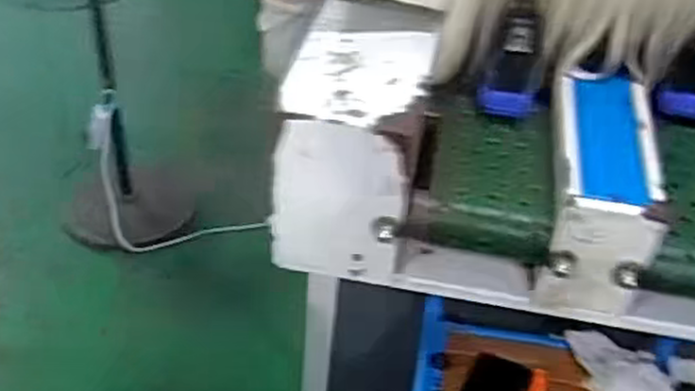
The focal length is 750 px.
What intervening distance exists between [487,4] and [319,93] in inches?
11.48

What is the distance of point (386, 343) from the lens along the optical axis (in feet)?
4.576

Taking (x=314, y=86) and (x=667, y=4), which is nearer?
(x=314, y=86)

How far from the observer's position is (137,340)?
1873mm

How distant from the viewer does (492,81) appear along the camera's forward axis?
38.82 inches

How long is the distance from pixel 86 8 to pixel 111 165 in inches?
16.26

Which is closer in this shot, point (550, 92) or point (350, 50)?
point (350, 50)

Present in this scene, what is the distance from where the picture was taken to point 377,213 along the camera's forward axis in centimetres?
81.1

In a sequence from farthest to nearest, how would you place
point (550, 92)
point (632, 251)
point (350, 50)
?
1. point (550, 92)
2. point (350, 50)
3. point (632, 251)

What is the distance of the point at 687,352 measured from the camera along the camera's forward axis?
121.2cm

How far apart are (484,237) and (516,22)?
31.1 centimetres

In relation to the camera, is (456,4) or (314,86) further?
(456,4)

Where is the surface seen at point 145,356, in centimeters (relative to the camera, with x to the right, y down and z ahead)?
(-51.6, 41.1, 184.7)

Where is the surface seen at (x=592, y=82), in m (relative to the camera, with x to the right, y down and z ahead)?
(0.299, -0.133, 0.961)

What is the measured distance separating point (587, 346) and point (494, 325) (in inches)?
5.64

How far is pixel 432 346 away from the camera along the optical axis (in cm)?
111.2

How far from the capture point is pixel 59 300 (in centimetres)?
193.1

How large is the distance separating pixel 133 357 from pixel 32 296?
0.340 m

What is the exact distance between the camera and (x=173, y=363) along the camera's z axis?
6.043 ft

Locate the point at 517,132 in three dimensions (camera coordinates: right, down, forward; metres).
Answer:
(0.218, -0.076, 0.996)

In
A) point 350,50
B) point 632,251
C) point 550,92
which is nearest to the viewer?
point 632,251

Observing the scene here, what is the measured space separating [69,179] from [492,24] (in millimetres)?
1574

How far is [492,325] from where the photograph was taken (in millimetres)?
1182
